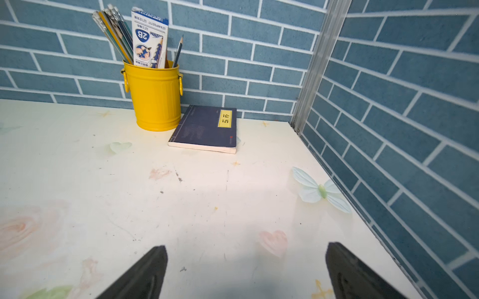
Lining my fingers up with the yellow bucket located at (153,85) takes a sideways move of seventeen centimetres to the left.
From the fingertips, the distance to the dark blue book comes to thirty-one centimetres.
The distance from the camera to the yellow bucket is thirty-one centimetres.
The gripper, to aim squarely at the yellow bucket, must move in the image up.
